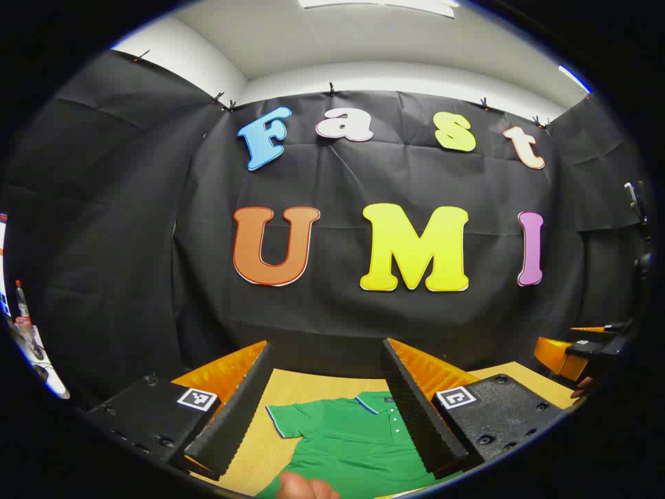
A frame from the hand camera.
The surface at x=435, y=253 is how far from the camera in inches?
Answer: 24.4
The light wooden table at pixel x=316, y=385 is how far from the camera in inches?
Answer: 21.1
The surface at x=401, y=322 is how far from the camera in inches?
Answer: 23.2
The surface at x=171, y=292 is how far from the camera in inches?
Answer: 25.1
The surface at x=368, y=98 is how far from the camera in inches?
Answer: 31.1
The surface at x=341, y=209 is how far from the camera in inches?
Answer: 27.7
